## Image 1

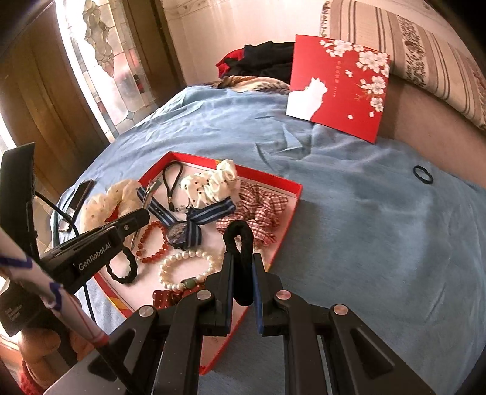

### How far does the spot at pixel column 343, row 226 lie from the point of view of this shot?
23 cm

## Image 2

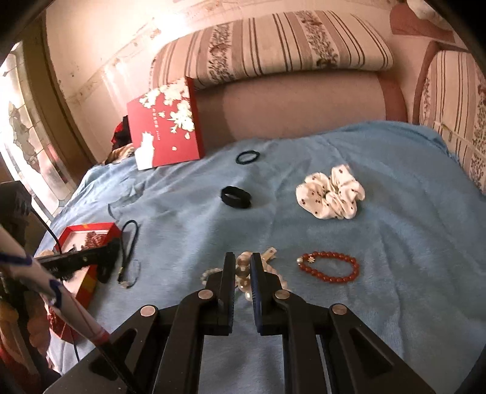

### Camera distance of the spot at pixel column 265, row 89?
42 cm

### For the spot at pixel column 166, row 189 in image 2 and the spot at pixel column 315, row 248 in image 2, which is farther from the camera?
the spot at pixel column 166, row 189 in image 2

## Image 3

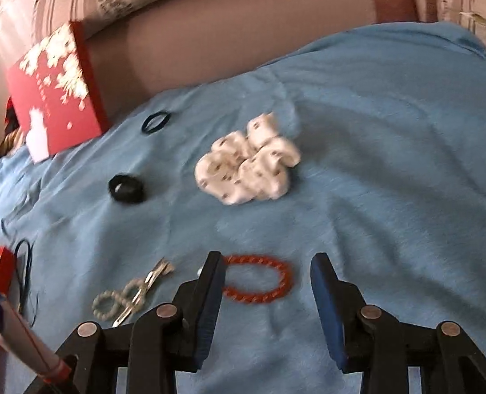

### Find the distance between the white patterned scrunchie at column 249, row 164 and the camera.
23 cm

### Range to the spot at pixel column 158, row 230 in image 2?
30 cm

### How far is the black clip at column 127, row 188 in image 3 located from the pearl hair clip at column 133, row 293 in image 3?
11 cm

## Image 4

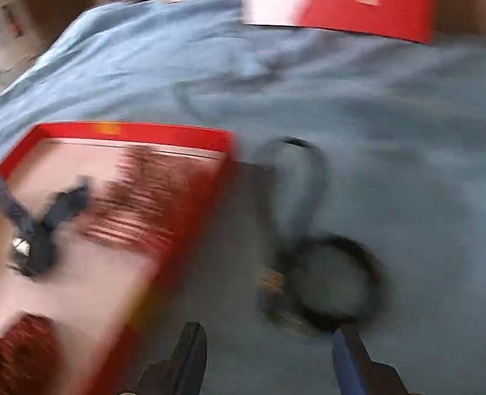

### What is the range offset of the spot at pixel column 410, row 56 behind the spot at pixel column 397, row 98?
6 cm

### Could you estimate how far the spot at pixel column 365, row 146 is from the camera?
25 cm

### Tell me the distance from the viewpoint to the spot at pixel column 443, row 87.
28 cm

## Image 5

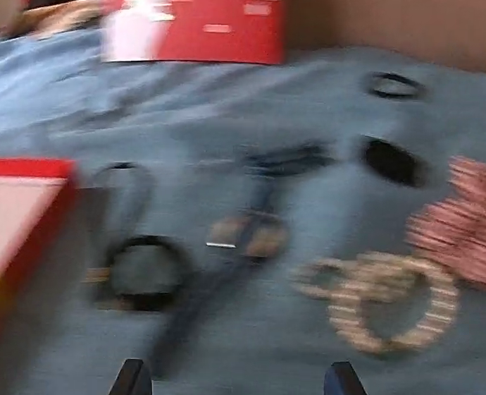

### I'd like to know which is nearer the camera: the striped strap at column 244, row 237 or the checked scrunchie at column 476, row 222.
the checked scrunchie

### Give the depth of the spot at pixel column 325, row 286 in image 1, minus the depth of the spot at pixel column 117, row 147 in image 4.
-13 cm

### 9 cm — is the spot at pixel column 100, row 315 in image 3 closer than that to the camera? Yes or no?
no

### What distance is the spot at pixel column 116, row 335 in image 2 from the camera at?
5 cm

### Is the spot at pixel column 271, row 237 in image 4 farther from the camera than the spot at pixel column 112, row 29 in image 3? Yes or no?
no

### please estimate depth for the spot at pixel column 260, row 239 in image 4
22 cm

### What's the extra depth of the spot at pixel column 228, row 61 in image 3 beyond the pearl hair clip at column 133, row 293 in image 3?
23 cm

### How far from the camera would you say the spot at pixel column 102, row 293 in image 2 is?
23 cm

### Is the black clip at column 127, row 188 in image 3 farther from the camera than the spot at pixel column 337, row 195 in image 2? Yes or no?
yes

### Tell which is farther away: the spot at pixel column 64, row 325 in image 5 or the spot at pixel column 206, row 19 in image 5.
the spot at pixel column 206, row 19 in image 5

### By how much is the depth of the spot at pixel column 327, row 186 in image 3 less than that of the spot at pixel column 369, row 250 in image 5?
5 cm

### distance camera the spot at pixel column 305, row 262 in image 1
21 cm

